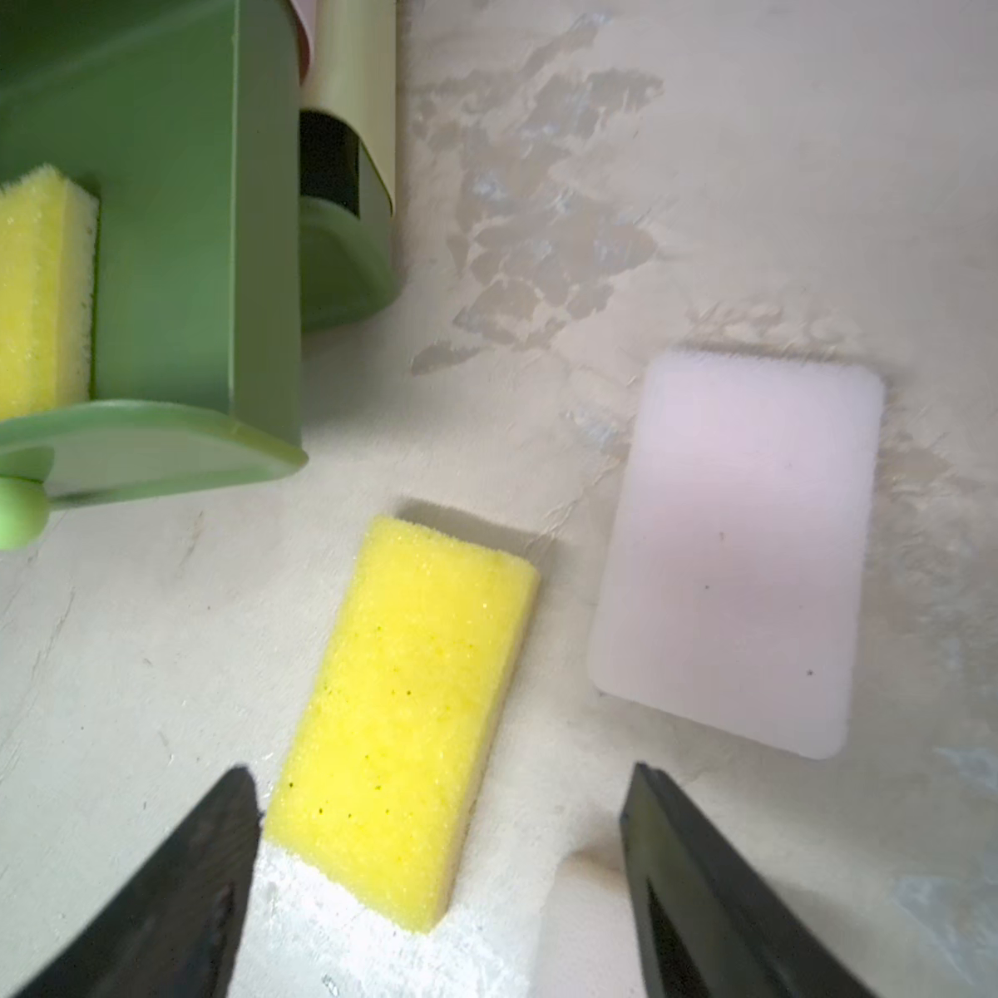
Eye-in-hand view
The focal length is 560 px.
How wide does the hand have to open to take the yellow sponge near <373, 798>? Answer in metres. Answer in JSON.
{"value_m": 0.07}

